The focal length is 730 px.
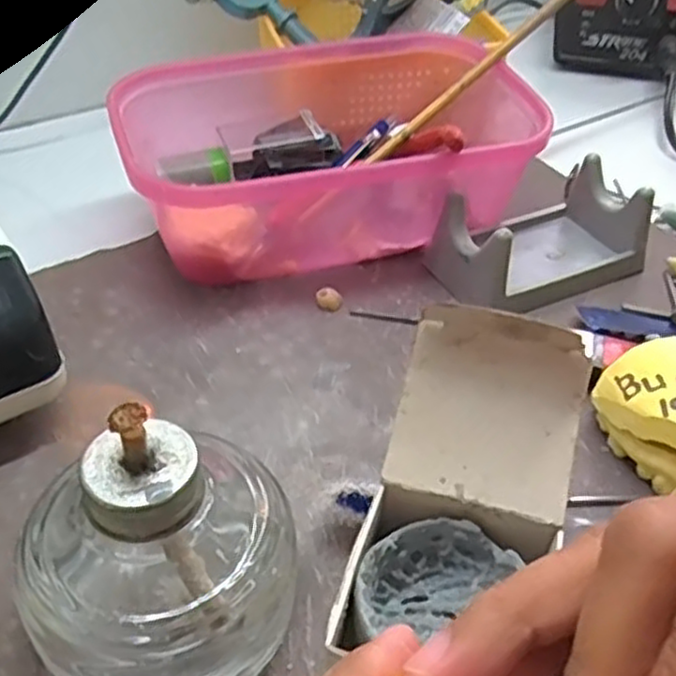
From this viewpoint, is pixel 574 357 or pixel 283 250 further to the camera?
pixel 283 250

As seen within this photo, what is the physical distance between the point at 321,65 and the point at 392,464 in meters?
0.252

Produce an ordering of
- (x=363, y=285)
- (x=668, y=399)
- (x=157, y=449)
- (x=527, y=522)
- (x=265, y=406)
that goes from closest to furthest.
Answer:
(x=157, y=449) < (x=527, y=522) < (x=668, y=399) < (x=265, y=406) < (x=363, y=285)

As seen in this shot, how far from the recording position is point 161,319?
0.325 meters

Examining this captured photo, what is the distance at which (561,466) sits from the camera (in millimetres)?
213

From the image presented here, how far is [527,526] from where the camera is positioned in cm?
21.0

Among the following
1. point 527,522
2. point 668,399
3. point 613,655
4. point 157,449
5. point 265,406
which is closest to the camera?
point 613,655

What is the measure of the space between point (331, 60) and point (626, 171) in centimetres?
23.2

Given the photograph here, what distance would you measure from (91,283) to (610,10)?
1.347ft

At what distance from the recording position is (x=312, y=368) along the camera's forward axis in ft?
0.993

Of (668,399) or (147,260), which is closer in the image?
(668,399)

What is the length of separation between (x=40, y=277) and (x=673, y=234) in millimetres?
321

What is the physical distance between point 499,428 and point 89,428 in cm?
15.3

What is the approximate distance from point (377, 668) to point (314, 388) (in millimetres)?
159

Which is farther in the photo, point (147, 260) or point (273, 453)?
point (147, 260)

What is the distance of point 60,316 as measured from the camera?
324 mm

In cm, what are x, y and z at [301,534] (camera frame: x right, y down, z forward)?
(-1.2, 6.5, 24.3)

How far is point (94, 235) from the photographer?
472 mm

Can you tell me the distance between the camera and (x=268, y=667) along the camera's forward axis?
0.690ft

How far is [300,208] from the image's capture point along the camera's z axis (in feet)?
1.044

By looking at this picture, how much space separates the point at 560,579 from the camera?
14.2 centimetres

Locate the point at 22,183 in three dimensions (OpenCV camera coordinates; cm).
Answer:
(-19.3, -9.5, 45.0)

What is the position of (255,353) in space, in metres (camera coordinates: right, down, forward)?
(-0.035, 0.007, 0.309)
